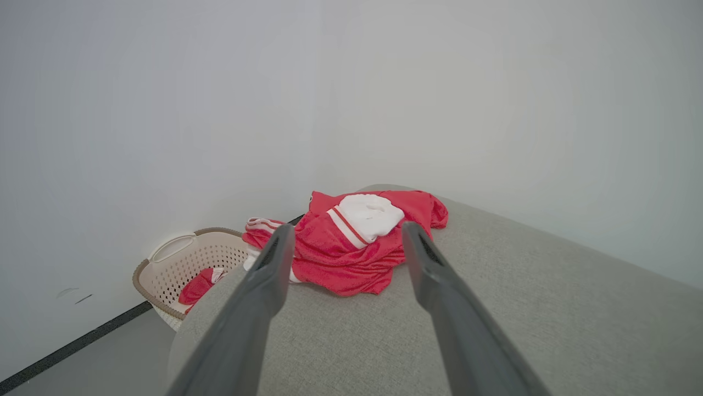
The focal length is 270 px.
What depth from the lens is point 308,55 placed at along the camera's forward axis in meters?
0.779

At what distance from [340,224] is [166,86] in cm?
49.2

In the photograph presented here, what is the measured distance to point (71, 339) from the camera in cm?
51.4

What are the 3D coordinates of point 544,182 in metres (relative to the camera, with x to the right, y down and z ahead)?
(0.439, -0.066, 0.607)

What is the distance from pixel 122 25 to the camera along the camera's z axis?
425 millimetres

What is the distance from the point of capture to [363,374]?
0.776 ft

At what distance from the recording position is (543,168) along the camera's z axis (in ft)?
1.966

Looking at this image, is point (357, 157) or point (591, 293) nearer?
point (591, 293)

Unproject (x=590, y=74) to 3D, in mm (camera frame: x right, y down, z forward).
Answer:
(470, -270, 506)

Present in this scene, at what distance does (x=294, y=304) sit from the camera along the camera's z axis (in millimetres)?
286

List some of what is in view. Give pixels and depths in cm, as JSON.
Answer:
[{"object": "garment", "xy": [352, 247], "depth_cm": 29.0}, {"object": "basket", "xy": [186, 264], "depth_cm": 67.9}]

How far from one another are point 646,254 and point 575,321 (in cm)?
48.0

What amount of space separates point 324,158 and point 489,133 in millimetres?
483

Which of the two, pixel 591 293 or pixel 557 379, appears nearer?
pixel 557 379

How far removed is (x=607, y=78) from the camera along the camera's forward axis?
1.626 feet

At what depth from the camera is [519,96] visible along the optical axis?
1.881ft

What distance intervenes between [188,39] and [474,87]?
614 millimetres

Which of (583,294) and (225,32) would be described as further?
(225,32)
